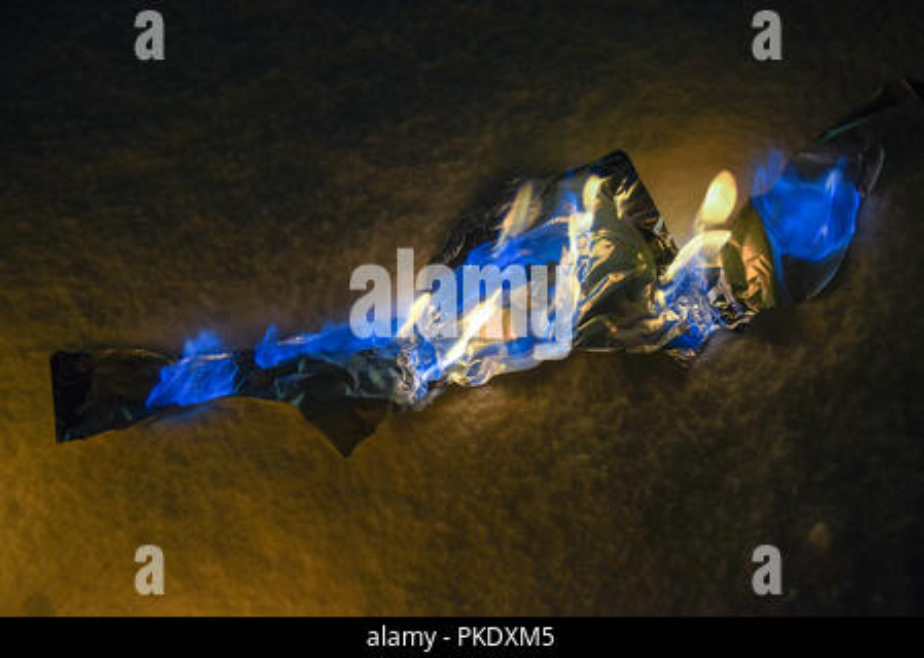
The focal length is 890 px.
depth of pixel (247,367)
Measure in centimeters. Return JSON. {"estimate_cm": 41.1}
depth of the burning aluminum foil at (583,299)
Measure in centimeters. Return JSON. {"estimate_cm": 39.5}
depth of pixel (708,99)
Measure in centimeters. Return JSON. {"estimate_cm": 41.1}
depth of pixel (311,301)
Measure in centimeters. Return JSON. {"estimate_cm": 41.9}
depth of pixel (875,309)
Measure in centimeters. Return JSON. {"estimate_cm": 39.4}
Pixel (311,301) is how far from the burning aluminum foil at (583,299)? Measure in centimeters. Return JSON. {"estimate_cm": 12.7}
